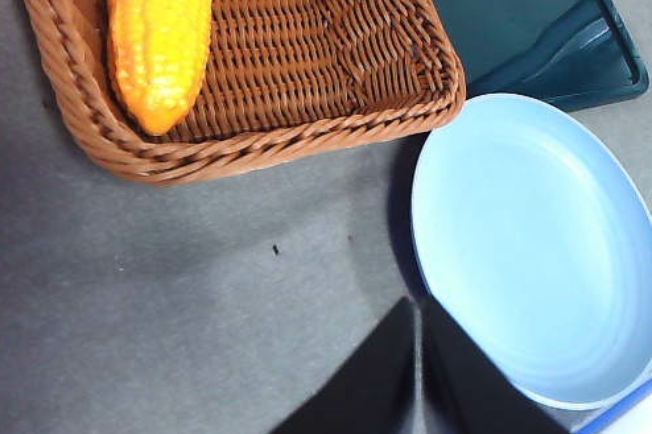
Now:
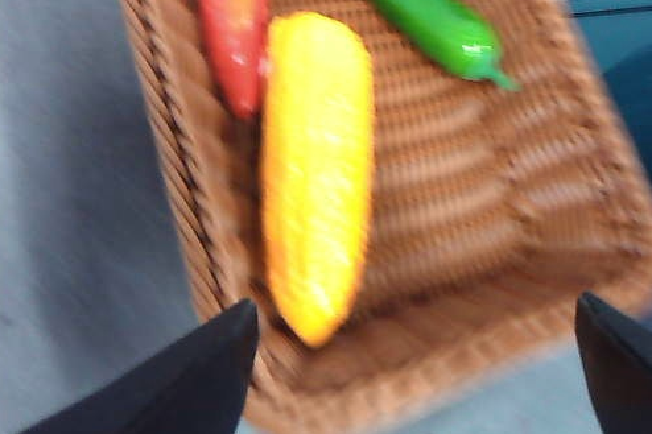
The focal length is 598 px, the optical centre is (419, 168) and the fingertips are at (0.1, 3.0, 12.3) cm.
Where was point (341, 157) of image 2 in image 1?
out of view
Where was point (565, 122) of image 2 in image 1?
out of view
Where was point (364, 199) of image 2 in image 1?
[204, 18]
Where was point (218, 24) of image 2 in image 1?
out of view
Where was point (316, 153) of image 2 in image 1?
out of view
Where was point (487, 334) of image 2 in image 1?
[321, 127]
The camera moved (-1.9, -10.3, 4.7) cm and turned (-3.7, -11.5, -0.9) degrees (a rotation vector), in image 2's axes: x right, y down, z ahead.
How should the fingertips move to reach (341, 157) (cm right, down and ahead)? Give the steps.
In image 1: out of view, so can't triangulate
Depth ≈ 24.2 cm
Right of the camera = (x - centre x) · depth / focal length = (341 - 419) · 24.2 / 598 = -3.2 cm
Down from the camera = (y - centre y) · depth / focal length = (157 - 168) · 24.2 / 598 = -0.4 cm
From the fingertips = (right, down, depth) - fingertips = (-3.2, -0.4, 24.2) - (0.1, 3.0, 12.3) = (-3.3, -3.4, 11.9) cm
Between the fingers? no
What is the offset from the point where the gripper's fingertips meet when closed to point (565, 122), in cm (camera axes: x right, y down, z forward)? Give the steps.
In image 1: out of view, so can't triangulate
Depth ≈ 29.5 cm
Right of the camera = (x - centre x) · depth / focal length = (565 - 419) · 29.5 / 598 = 7.2 cm
Down from the camera = (y - centre y) · depth / focal length = (122 - 168) · 29.5 / 598 = -2.3 cm
From the fingertips = (right, down, depth) - fingertips = (7.2, -2.3, 29.5) - (0.1, 3.0, 12.3) = (7.1, -5.3, 17.2) cm
Between the fingers? no
